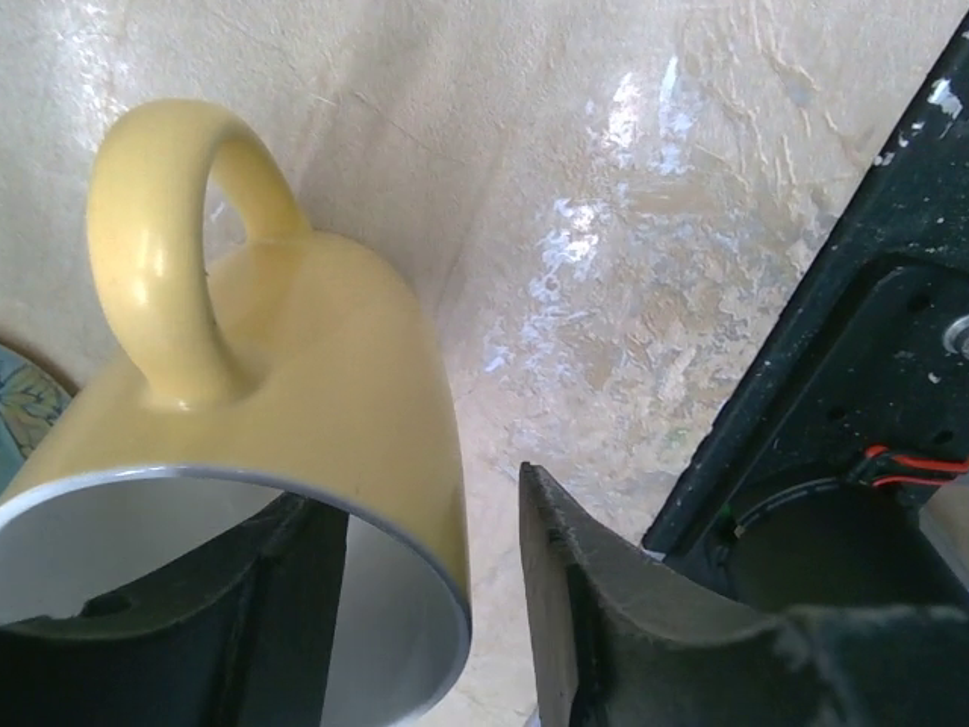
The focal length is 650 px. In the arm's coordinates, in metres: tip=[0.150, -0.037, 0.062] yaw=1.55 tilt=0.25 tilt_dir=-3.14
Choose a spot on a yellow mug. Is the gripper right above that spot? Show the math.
Yellow mug: pixel (317, 379)
Spot straight below the gripper: (433, 475)
Error right in the picture ≈ -0.017 m
Error up in the picture ≈ 0.043 m
Picture right, in the arm's axes = (cos(yaw), sin(yaw)) = (cos(1.55), sin(1.55)) = (0.021, 1.000)
Picture up, in the arm's axes = (-sin(yaw), cos(yaw)) = (-1.000, 0.021)
Move = error right × picture right + error up × picture up = -0.017 × (0.021, 1.000) + 0.043 × (-1.000, 0.021) = (-0.043, -0.016) m
New position = tip + move = (0.150, -0.037) + (-0.043, -0.016) = (0.107, -0.053) m
Distance to move = √((-0.043)² + (-0.016)²) = 0.046 m
Lined up (within 0.02 m)? 0.046 ≥ 0.02, so no
